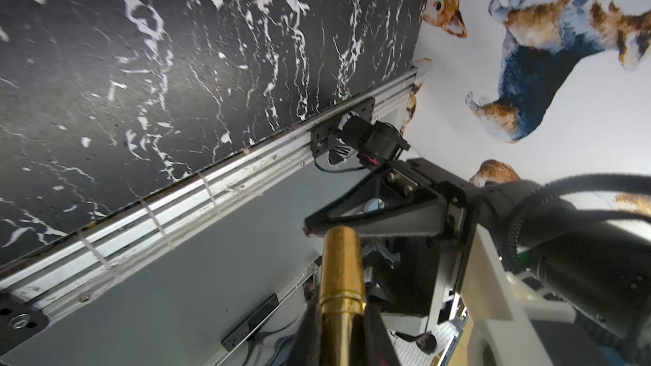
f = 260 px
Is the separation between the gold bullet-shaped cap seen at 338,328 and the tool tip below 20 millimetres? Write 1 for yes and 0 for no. 1
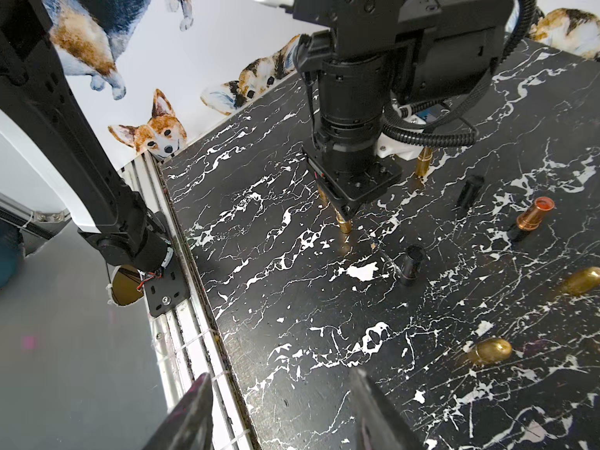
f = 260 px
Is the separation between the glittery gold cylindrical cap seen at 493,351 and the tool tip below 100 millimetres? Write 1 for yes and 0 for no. 0
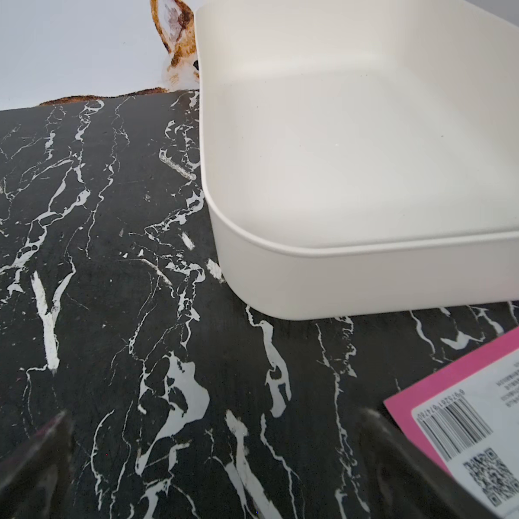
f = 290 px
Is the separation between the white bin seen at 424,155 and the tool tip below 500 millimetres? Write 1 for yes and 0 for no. 1
